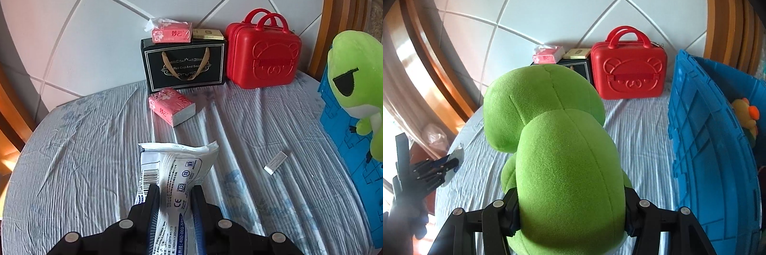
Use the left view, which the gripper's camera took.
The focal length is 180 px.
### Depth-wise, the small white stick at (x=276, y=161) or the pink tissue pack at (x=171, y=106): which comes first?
small white stick

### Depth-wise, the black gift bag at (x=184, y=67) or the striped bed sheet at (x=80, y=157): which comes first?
striped bed sheet

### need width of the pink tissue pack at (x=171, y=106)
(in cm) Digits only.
12.9

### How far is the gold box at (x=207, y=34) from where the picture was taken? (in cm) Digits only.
50.5

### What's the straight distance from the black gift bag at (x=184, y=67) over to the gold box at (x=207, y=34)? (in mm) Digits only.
142

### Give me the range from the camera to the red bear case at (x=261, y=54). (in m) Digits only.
0.475

